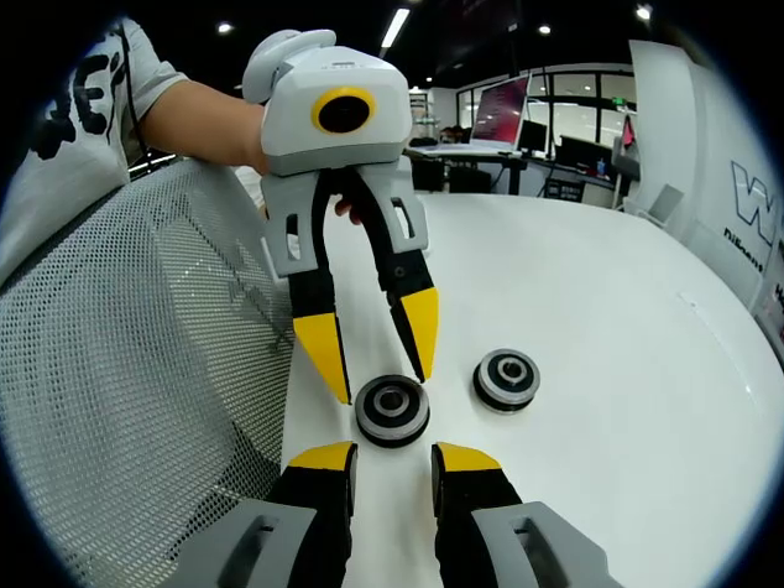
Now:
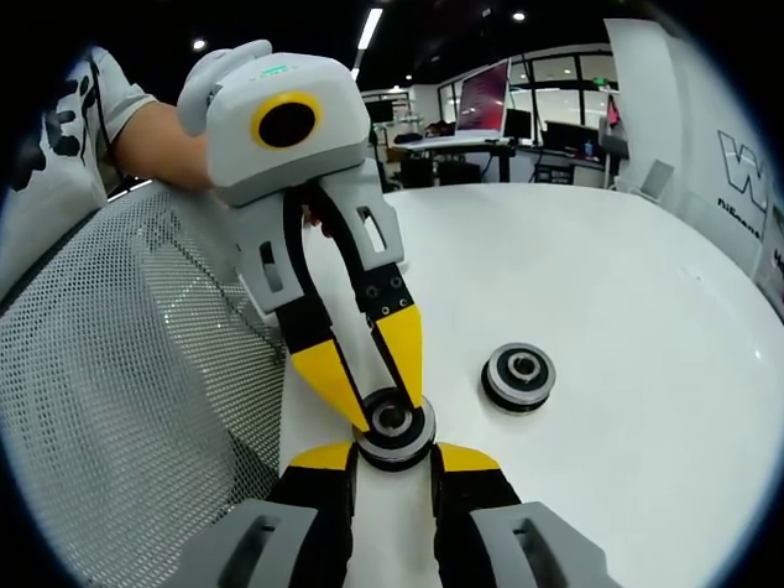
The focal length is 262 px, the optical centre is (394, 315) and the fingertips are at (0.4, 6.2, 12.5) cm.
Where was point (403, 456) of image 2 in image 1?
[398, 434]
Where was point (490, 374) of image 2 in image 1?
[481, 375]
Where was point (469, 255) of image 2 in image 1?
[472, 263]
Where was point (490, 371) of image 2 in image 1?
[481, 373]
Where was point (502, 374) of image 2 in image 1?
[492, 376]
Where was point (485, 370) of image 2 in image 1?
[476, 371]
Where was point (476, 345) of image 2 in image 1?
[472, 345]
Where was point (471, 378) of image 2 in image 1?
[464, 377]
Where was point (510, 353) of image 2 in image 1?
[500, 358]
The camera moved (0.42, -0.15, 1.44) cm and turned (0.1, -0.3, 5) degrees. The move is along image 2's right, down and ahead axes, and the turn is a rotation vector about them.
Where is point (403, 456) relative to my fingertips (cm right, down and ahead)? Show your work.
Same point in image 1: (398, 434)
Lens distortion: too large to triangulate
Depth by eye ≈ 10.7 cm
Right of the camera ≈ 0.4 cm
Down from the camera ≈ 6.4 cm
Offset = (right, down, depth) - fingertips = (0.4, 6.4, 10.7) - (0.4, 6.2, 12.5) = (0.0, 0.2, -1.8) cm
Would the fingertips close on that exact spot? yes
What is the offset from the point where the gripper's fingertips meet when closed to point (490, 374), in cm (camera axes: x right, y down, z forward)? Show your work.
Same point in image 1: (481, 375)
Lens distortion: small
Corrected for the turn = (481, 375) rotated by (-0.1, 0.3, -5) degrees = (487, 368)
Parallax in y = 368 - 374 = -6 px, too small to triangulate
Depth by eye ≈ 13.4 cm
Right of the camera ≈ 5.3 cm
Down from the camera ≈ 3.2 cm
Offset = (right, down, depth) - fingertips = (5.3, 3.2, 13.4) - (0.4, 6.2, 12.5) = (4.9, -3.0, 0.9) cm
Would the fingertips close on that exact spot? no
